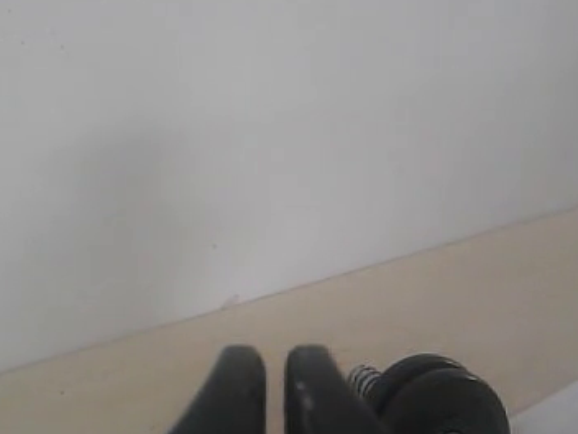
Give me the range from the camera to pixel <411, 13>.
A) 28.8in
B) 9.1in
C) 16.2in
A)
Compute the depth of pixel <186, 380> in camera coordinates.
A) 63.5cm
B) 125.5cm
A)
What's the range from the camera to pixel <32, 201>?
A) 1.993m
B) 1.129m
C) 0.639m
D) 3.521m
C)
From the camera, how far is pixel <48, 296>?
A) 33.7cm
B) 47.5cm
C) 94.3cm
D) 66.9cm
D)
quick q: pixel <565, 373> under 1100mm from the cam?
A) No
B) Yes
B)
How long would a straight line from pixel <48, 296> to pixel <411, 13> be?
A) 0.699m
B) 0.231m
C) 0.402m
C)
